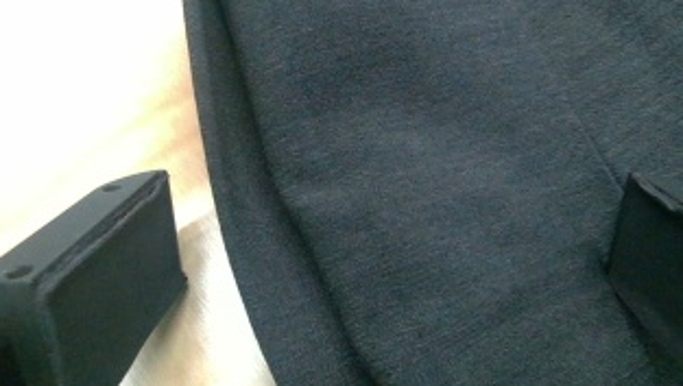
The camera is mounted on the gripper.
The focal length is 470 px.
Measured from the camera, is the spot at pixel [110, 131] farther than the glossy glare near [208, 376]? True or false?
true

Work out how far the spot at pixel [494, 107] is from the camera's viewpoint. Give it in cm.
11.6 cm

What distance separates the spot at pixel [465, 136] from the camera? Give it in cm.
11.1 cm

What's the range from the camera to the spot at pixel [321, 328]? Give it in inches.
3.7 in

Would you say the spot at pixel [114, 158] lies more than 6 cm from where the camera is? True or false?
true

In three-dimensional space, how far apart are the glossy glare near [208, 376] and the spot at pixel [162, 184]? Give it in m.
0.048 m

